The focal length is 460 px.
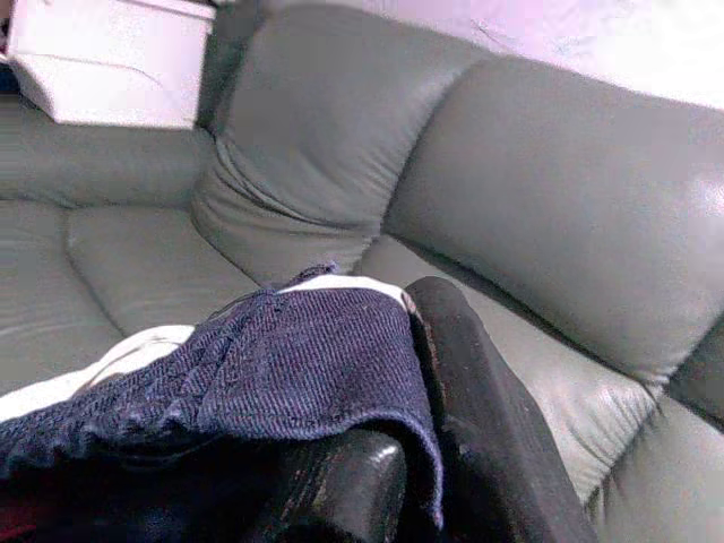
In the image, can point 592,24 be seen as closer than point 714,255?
No

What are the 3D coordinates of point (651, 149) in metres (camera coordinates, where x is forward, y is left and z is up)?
(0.577, -0.366, 0.148)

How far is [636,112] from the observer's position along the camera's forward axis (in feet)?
1.99

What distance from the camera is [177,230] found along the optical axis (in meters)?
1.00

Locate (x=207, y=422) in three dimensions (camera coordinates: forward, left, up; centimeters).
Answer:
(6.4, 2.2, -2.2)

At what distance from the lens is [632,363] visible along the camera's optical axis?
0.61 m

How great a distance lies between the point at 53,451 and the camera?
0.266 ft

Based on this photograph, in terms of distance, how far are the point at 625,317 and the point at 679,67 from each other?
0.43 meters

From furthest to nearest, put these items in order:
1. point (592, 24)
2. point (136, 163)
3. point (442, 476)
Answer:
point (136, 163), point (592, 24), point (442, 476)

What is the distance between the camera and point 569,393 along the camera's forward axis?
2.044 ft

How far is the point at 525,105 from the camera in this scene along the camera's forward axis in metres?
0.68

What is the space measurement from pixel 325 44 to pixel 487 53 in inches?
12.08

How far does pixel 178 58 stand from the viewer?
105.3cm

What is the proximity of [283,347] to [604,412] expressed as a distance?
660 millimetres

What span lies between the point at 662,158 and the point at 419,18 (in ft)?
2.21

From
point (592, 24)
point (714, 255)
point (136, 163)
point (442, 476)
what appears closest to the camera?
point (442, 476)

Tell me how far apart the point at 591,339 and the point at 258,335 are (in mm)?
649

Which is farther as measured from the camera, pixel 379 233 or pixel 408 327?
pixel 379 233

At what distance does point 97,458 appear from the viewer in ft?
0.26

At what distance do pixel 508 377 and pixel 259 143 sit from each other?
93.7 cm

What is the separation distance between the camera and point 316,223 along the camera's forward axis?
2.919 feet

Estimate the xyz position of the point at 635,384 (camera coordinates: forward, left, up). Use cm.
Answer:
(61.1, -36.6, -15.7)

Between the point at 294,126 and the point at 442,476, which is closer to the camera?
the point at 442,476
